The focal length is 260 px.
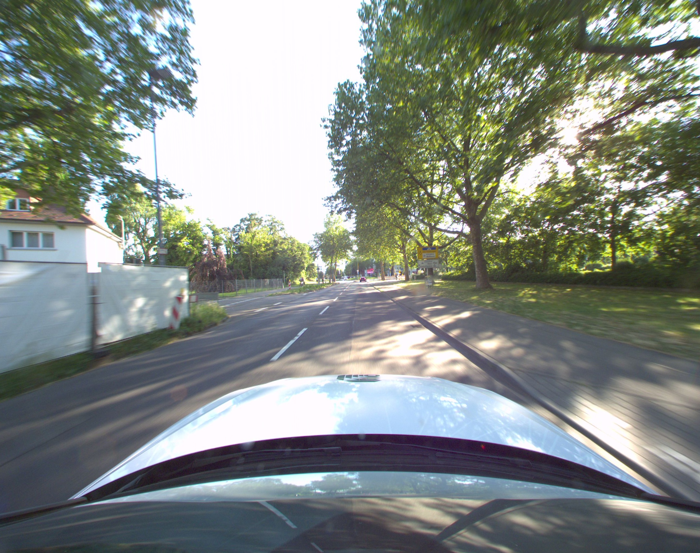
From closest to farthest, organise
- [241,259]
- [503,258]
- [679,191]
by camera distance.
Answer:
[679,191] < [503,258] < [241,259]

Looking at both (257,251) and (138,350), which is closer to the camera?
(138,350)

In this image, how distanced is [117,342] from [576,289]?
23167 mm

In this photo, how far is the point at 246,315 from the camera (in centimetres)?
1170

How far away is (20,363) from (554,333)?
10054 mm

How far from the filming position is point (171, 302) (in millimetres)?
7739

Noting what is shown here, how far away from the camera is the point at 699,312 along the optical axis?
22.6ft

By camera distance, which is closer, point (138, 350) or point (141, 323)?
point (138, 350)

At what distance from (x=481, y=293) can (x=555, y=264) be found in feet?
51.4

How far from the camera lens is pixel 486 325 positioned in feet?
23.1

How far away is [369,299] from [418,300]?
3633mm

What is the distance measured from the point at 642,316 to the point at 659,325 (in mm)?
1623

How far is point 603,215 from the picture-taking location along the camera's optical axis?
2227 centimetres

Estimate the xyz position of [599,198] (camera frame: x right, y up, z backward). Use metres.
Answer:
(21.89, 6.78, -23.41)

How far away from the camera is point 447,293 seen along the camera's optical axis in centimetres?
1747

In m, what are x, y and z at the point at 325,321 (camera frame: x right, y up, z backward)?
(-0.99, -1.54, -8.70)

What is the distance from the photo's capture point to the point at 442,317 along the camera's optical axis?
28.3ft

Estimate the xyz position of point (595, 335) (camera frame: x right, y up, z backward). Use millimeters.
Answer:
(5142, -1271, -5593)

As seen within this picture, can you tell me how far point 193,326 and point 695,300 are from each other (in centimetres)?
1761

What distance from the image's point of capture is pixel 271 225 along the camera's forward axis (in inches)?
2680

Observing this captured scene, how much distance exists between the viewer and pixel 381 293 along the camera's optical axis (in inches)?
890

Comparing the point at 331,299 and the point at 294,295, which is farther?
the point at 294,295

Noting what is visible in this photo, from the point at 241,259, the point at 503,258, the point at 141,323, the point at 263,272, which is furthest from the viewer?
the point at 241,259
